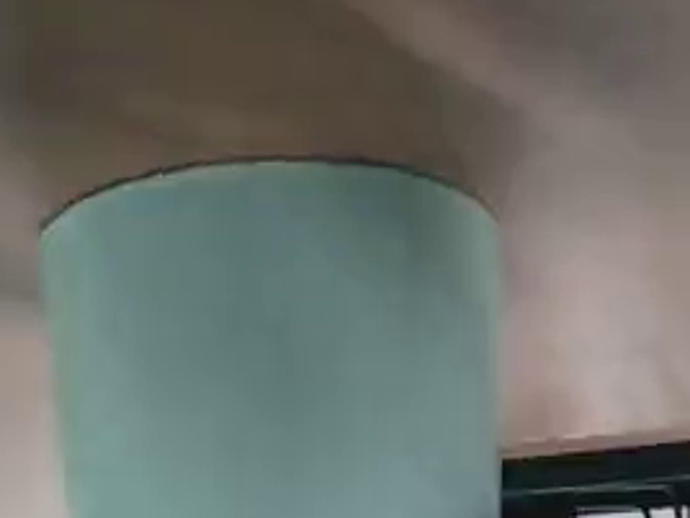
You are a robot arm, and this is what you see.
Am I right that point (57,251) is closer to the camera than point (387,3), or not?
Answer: no
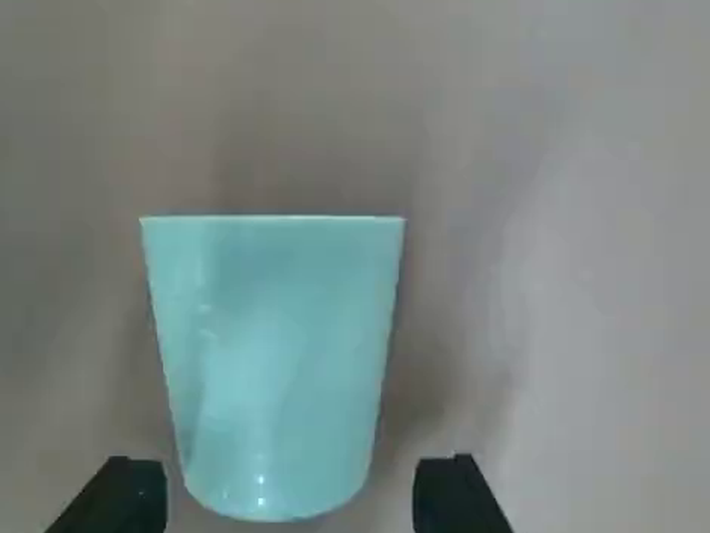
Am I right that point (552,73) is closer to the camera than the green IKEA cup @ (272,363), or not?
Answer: no
